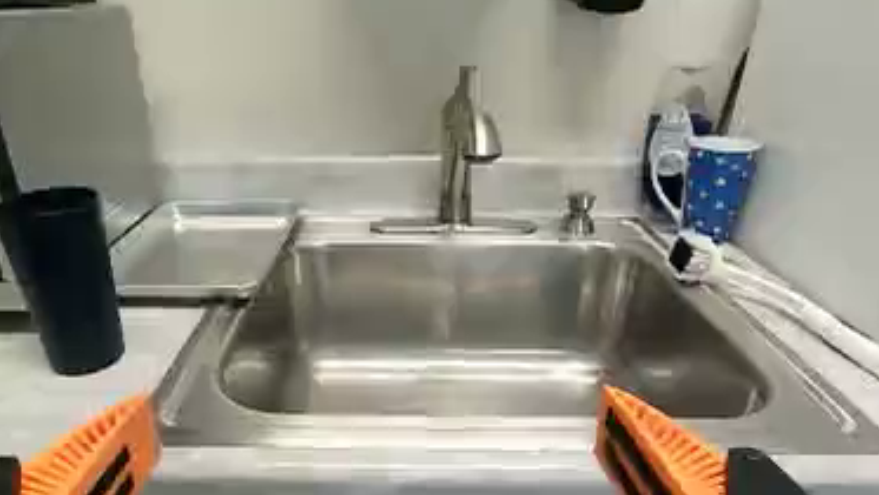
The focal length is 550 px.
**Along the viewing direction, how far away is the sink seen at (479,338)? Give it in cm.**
82.8 centimeters.

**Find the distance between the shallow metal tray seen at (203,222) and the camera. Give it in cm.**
Looks like 86.3 centimeters.

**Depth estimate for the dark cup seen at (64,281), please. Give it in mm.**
I'd say 475 millimeters.

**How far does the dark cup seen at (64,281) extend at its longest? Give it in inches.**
6.8 inches or so.

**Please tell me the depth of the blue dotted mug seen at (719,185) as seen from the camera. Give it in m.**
It's roughly 0.726 meters from the lens.

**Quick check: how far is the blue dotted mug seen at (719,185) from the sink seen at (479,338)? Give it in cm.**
It comes to 38.0 centimeters.

